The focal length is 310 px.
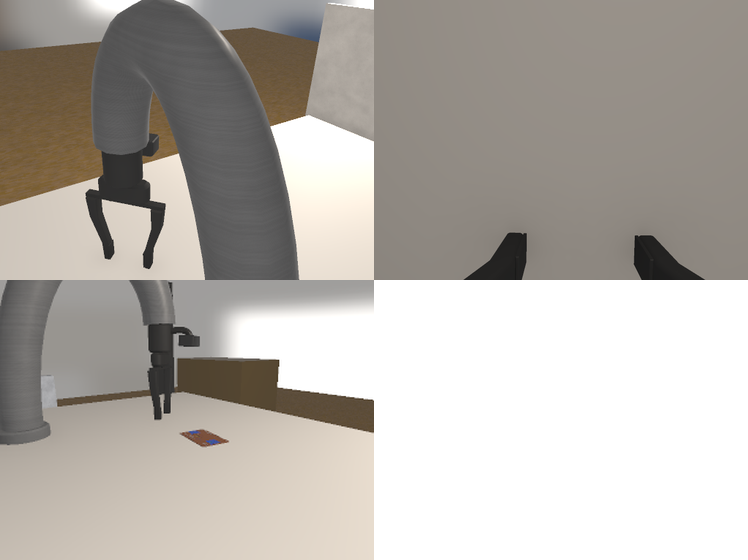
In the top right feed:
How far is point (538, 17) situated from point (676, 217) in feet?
0.393

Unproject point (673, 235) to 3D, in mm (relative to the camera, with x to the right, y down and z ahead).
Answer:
(56, 48, 158)

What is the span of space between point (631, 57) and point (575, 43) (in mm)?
28

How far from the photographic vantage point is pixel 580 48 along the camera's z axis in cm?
15.3

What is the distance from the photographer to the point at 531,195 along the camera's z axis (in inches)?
6.16

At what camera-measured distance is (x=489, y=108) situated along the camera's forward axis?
154mm

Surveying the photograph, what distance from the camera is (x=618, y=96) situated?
0.154m

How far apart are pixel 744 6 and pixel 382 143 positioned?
0.188 m

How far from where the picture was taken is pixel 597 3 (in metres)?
0.152

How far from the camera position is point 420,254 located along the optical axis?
0.158 meters

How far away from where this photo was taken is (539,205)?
0.514 feet

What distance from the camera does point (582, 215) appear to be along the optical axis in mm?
157

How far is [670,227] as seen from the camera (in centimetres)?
15.7

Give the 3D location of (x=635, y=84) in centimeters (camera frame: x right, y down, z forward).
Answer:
(3.7, -2.7, 15.4)

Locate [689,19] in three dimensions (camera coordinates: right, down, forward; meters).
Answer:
(0.062, -0.058, 0.152)
